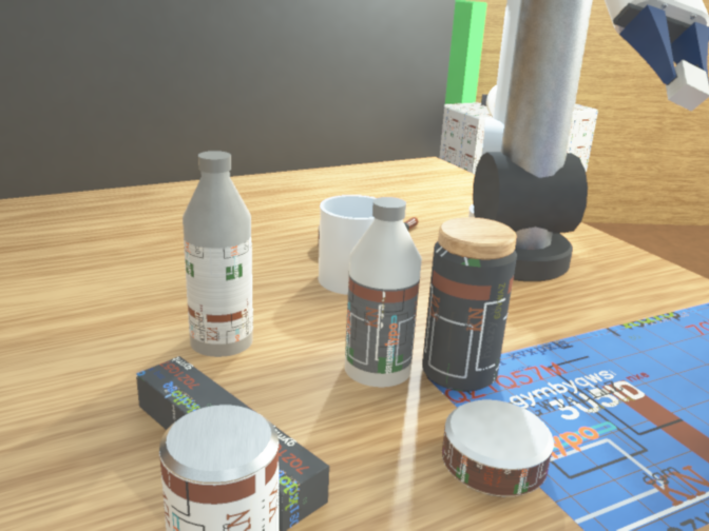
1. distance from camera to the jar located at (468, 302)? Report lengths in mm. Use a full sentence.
The range from the camera to the jar located at (468, 302) is 601 mm.
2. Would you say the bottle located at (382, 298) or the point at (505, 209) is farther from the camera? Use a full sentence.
Comparing the point at (505, 209) and the bottle located at (382, 298), the more distant object is the point at (505, 209).
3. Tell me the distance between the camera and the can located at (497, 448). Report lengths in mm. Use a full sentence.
The range from the camera to the can located at (497, 448) is 517 mm.
